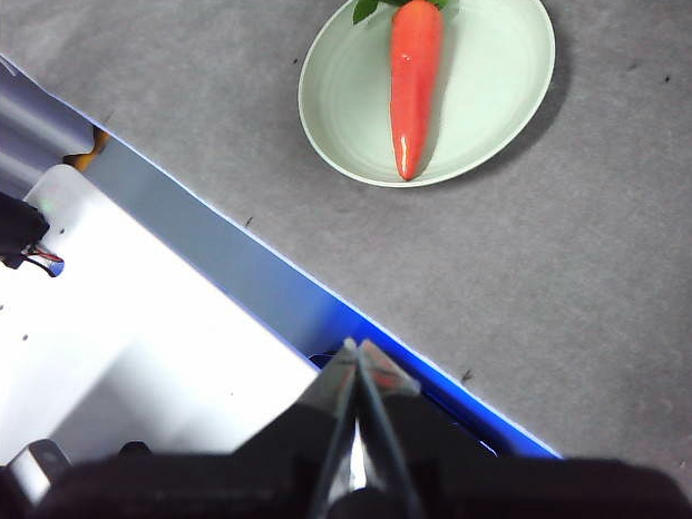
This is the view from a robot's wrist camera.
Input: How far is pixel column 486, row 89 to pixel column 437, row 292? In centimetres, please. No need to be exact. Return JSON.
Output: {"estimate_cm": 16}
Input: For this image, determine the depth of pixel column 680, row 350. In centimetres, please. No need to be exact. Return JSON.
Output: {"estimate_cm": 29}
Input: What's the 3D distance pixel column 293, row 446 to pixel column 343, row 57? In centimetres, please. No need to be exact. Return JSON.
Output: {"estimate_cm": 41}
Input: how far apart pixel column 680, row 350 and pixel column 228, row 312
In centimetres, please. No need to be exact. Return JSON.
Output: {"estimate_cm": 35}
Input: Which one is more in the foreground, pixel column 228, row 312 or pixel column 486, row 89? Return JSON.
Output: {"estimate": "pixel column 486, row 89"}
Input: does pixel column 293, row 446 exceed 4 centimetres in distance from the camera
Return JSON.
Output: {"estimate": true}
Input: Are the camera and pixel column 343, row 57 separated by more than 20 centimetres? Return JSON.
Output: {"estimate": true}
